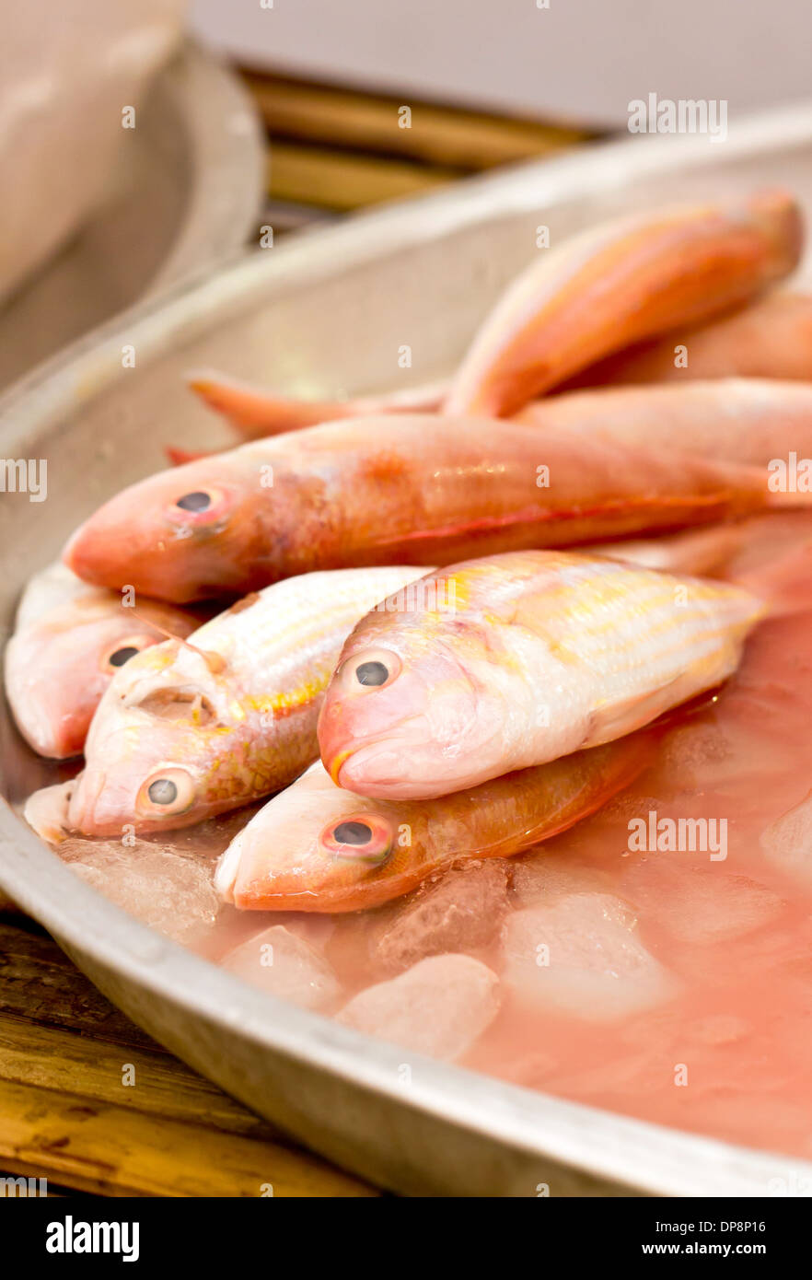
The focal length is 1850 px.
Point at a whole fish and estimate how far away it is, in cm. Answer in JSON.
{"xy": [391, 502], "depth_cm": 50.5}
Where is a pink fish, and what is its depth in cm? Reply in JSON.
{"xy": [522, 667], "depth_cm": 44.3}
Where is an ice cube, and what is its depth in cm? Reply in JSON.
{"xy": [582, 959], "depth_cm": 42.7}
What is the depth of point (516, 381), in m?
0.58
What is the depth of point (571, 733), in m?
0.45
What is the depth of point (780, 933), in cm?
43.7
